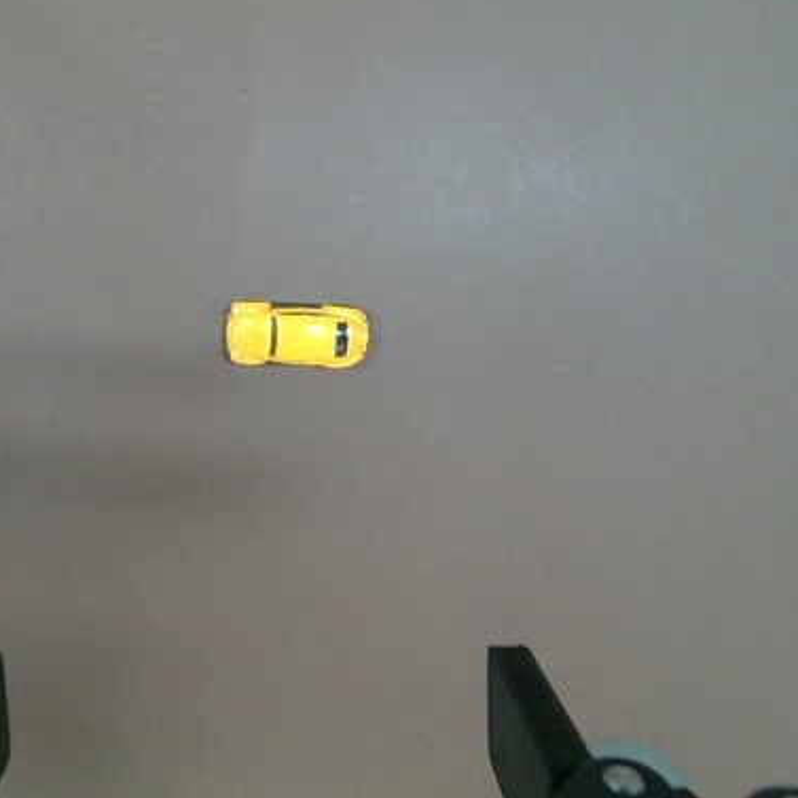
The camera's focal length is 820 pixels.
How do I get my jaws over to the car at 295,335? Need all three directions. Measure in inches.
0.4 inches right; 1.2 inches up; 16.9 inches forward
